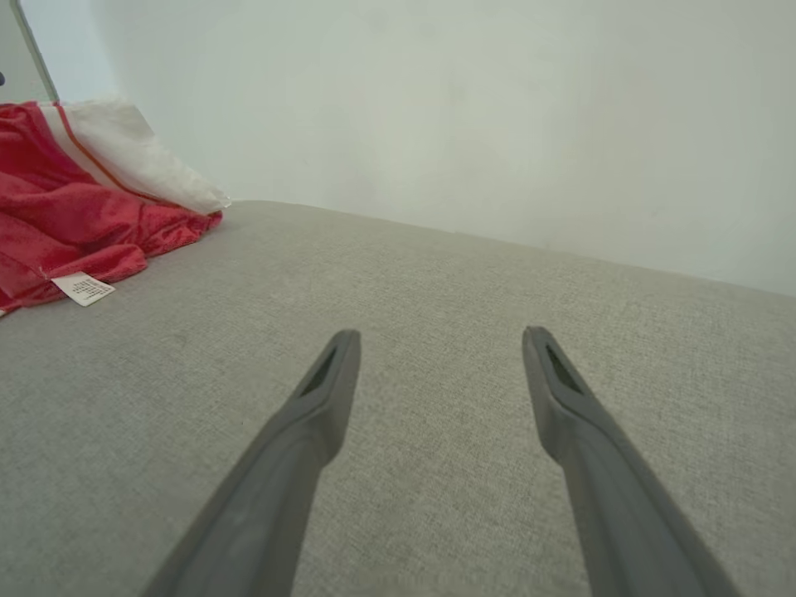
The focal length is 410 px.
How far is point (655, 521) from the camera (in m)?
0.06
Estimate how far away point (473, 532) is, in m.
0.14
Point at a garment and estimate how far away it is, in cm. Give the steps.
Pixel: (62, 197)
Opposite edges: (23, 103), (82, 271)
Size in pixels = √((82 - 23)² + (271 - 103)²) = 178 px
Physical size ≈ 12.4 cm
Distance = focal length × physical size / size in pixels = 410 × 12.4 / 178 = 28.6 cm
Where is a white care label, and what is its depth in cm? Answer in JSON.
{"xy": [77, 284], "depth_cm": 29.5}
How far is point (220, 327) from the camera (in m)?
0.25
